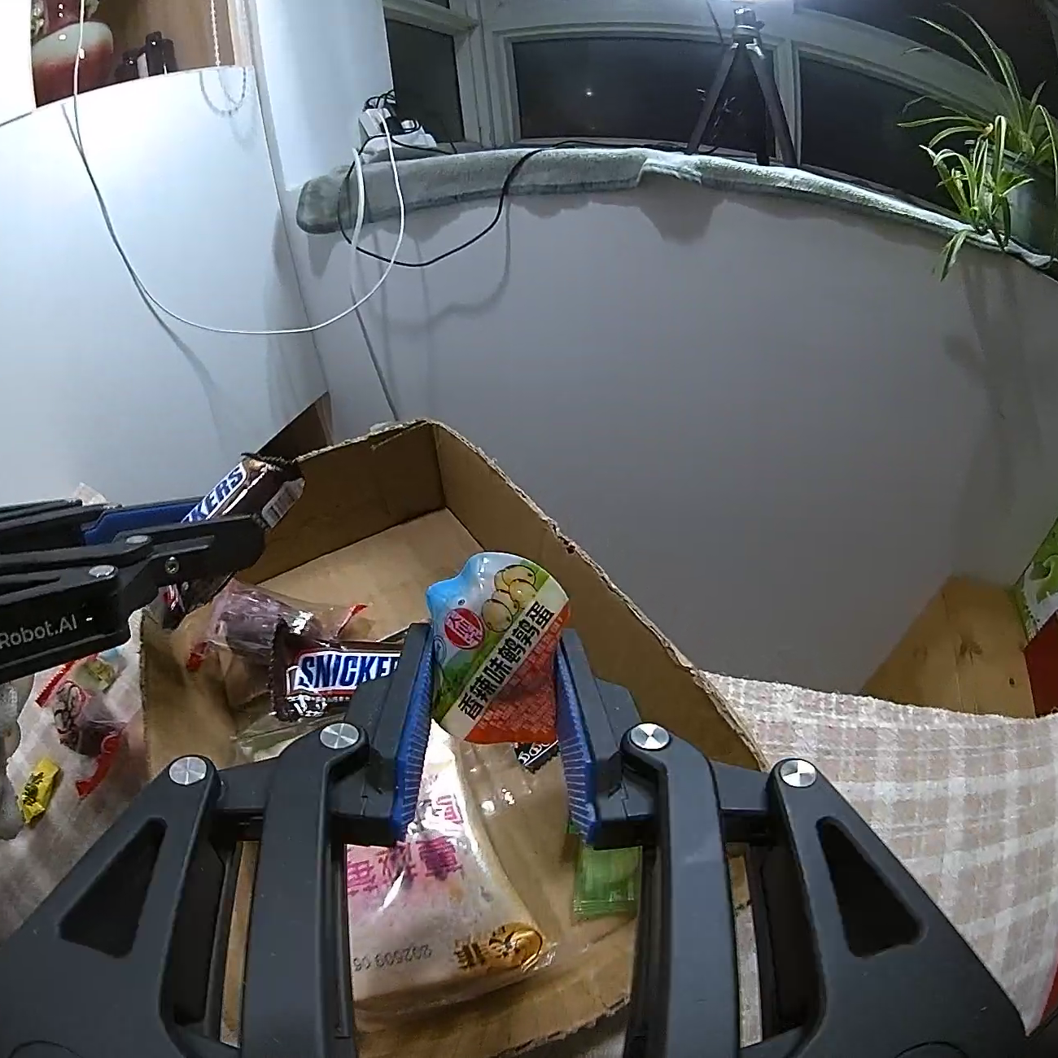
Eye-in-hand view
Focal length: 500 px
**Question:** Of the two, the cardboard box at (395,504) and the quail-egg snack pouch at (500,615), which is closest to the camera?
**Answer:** The quail-egg snack pouch

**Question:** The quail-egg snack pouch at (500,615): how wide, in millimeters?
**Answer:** 26 mm

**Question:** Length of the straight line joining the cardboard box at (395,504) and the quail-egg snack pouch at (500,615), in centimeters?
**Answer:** 19.2 cm

